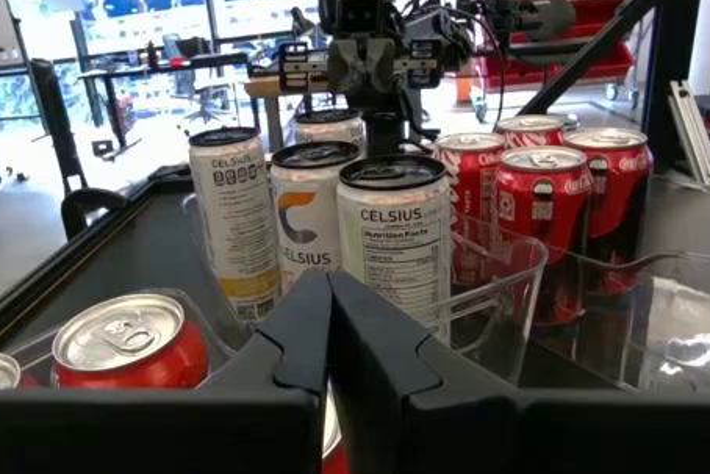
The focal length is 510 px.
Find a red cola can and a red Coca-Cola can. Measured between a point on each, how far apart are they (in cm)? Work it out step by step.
Red cola can: at (545, 177), depth ≈ 35.5 cm
Red Coca-Cola can: at (130, 344), depth ≈ 23.0 cm
Gap across the image ≈ 26.8 cm
Depth gap = 35.5 - 23.0 = 12.5 cm
Straight-line distance = √(gap across the image² + depth gap²) = √(26.8² + 12.5²) = 29.6 cm
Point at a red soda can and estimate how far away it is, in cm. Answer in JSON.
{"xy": [527, 130], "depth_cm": 42.9}
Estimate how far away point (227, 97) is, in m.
3.817
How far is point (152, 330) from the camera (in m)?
0.239
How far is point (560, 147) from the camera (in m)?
0.382
